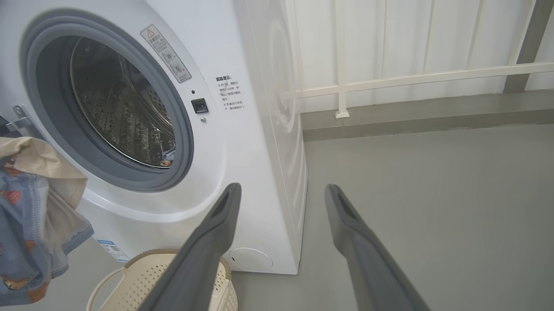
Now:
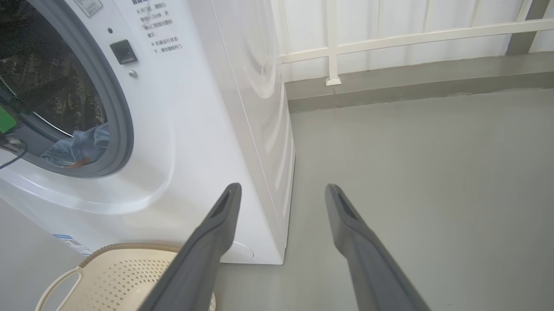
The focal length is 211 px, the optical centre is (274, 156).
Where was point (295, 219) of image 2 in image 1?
[308, 236]
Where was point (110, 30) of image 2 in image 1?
[193, 91]
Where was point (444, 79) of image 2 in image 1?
[444, 114]
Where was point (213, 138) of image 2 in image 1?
[254, 165]
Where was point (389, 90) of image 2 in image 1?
[394, 123]
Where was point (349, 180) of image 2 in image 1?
[356, 204]
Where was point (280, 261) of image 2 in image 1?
[295, 272]
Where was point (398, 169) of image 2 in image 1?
[401, 196]
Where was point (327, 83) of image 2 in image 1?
[336, 115]
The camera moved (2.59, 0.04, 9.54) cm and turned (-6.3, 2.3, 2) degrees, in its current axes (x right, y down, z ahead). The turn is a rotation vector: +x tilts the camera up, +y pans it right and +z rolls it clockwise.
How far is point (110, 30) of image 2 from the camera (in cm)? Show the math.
In image 1: (193, 91)
Lens distortion: too large to triangulate
Depth by eye ≈ 20.3 cm
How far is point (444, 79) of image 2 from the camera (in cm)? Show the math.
In image 1: (444, 114)
Lens distortion: too large to triangulate
Depth by eye ≈ 83.8 cm
